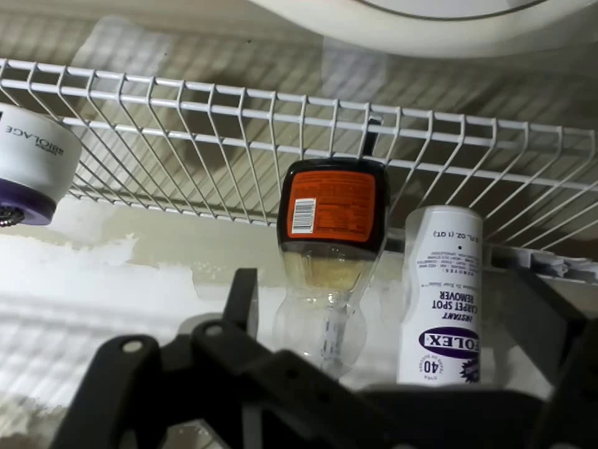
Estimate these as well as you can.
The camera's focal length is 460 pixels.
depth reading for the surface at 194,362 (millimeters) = 111
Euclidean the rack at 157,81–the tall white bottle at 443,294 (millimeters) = 322
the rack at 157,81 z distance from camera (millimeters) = 379
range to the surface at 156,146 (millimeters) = 726
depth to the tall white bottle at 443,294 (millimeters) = 438
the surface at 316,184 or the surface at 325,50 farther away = surface at 325,50
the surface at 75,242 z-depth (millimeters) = 669
